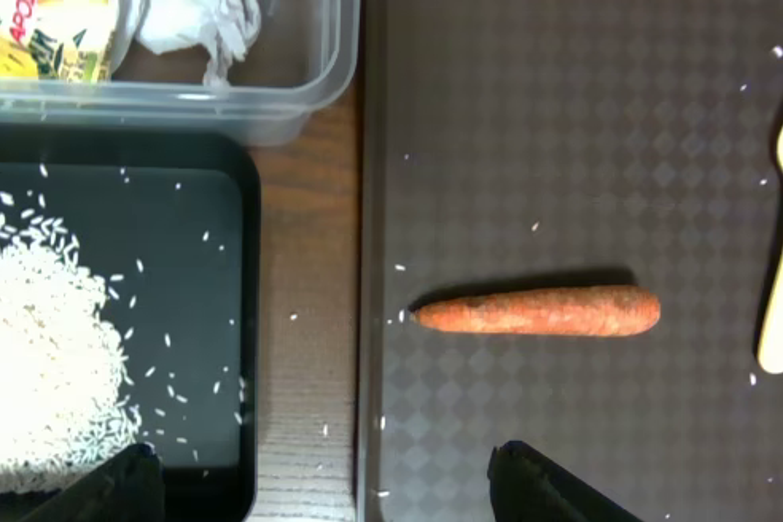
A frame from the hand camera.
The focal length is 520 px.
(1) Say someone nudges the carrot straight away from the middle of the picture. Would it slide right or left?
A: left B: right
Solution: B
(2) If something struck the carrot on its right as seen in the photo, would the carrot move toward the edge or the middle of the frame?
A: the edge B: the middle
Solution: B
